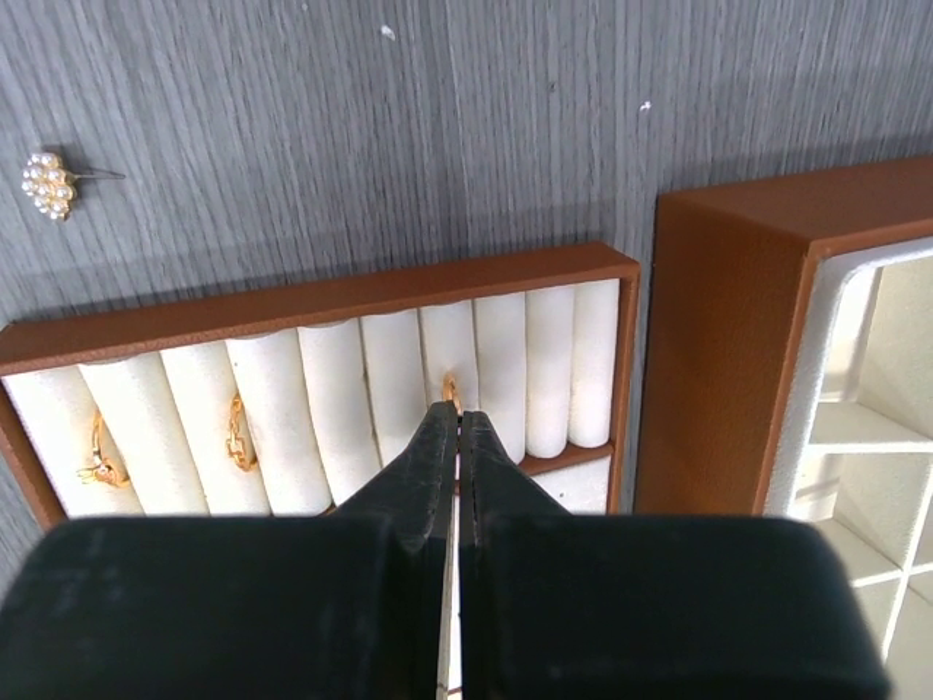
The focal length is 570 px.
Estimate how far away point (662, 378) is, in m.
0.19
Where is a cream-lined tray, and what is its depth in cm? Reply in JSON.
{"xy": [254, 401], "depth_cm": 13.6}
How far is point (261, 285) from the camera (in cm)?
14.7
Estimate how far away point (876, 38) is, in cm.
16.9
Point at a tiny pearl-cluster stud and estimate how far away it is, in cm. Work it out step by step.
Pixel: (47, 181)
Edges: (29, 159), (70, 210)
Apparent size = √((70 - 29)² + (210 - 159)²) = 65 px
Real size ≈ 1.3 cm
Depth = focal length · real size / apparent size = 570 · 1.3 / 65 = 11.4 cm
